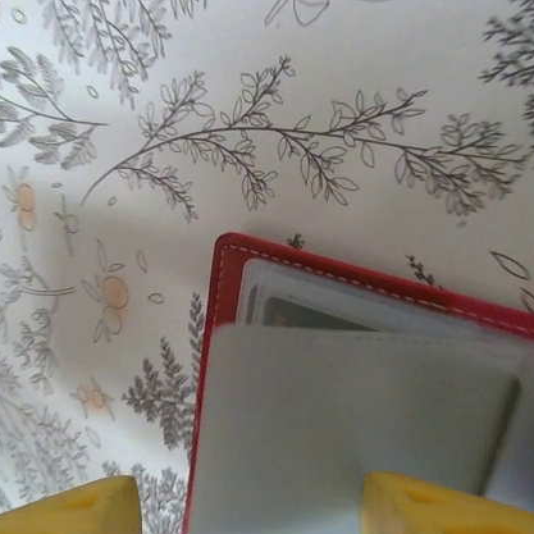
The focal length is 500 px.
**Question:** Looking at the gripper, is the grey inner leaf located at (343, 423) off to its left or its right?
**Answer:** right

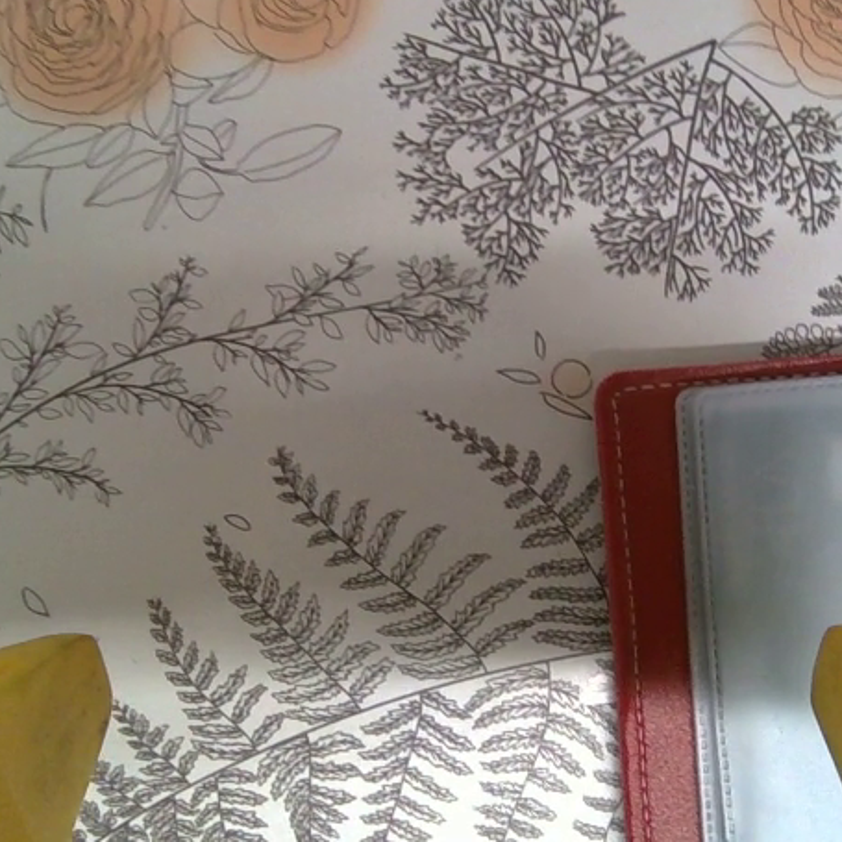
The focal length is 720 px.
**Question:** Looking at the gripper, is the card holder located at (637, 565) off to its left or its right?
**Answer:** right

